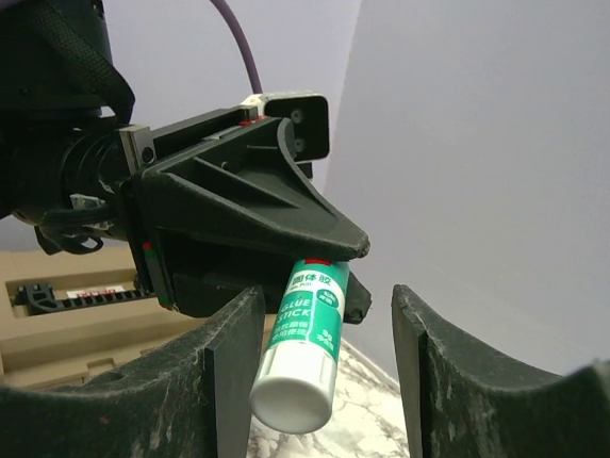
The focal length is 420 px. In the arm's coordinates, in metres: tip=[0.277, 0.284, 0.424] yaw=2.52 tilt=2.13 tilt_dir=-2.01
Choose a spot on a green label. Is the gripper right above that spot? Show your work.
Green label: at (313, 303)
Spot straight below the gripper: (327, 296)
Gap right in the image ≈ -0.005 m
Gap up in the image ≈ -0.028 m
Image right, in the arm's axes = (cos(yaw), sin(yaw)) = (cos(2.52), sin(2.52)) = (-0.813, 0.582)
Image up, in the arm's axes = (-sin(yaw), cos(yaw)) = (-0.582, -0.813)
Move = gap right · image right + gap up · image up = -0.005 · (-0.813, 0.582) + (-0.028) · (-0.582, -0.813) = (0.020, 0.020) m
New position = tip + move = (0.277, 0.284) + (0.020, 0.020) = (0.297, 0.304) m
Length of the move = √(0.020² + 0.020²) = 0.028 m
Lined up (within 0.02 m)? 0.028 ≥ 0.02, so no
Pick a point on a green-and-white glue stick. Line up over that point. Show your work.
Green-and-white glue stick: at (292, 393)
Spot straight below the gripper: (327, 296)
Gap right in the image ≈ -0.005 m
Gap up in the image ≈ -0.054 m
Image right, in the arm's axes = (cos(yaw), sin(yaw)) = (cos(2.52), sin(2.52)) = (-0.813, 0.582)
Image up, in the arm's axes = (-sin(yaw), cos(yaw)) = (-0.582, -0.813)
Move = gap right · image right + gap up · image up = -0.005 · (-0.813, 0.582) + (-0.054) · (-0.582, -0.813) = (0.035, 0.041) m
New position = tip + move = (0.277, 0.284) + (0.035, 0.041) = (0.312, 0.325) m
Length of the move = √(0.035² + 0.041²) = 0.054 m
Already lined up (within 0.02 m)? 0.054 ≥ 0.02, so no
